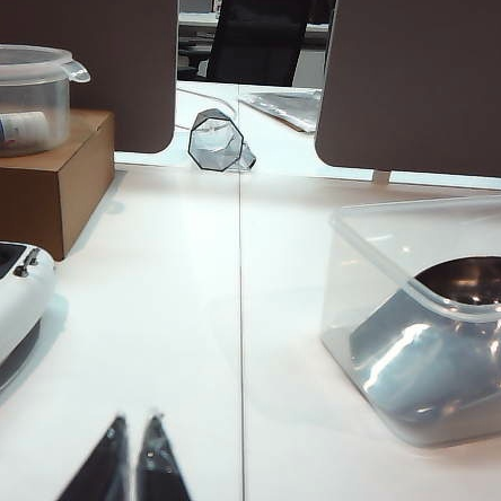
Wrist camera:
Compute the lateral displacement of the cardboard box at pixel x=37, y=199 from the center of the fingertips. Answer in millimeters.
left by 134
How far does the hand need to go straight ahead to be even with the cardboard box, in millimeters? Digits only.
362
